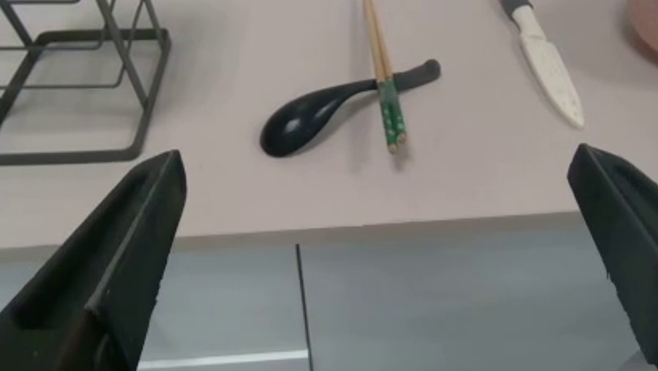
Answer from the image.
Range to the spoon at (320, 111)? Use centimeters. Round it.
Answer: 37 centimeters.
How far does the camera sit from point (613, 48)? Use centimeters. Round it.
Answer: 46 centimeters.
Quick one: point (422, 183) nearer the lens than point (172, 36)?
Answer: Yes.
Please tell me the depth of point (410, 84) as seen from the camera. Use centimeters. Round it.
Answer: 42 centimeters.
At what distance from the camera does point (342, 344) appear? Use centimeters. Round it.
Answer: 53 centimeters.
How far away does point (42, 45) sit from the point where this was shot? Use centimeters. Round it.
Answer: 46 centimeters.
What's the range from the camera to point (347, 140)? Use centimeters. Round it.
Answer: 38 centimeters.
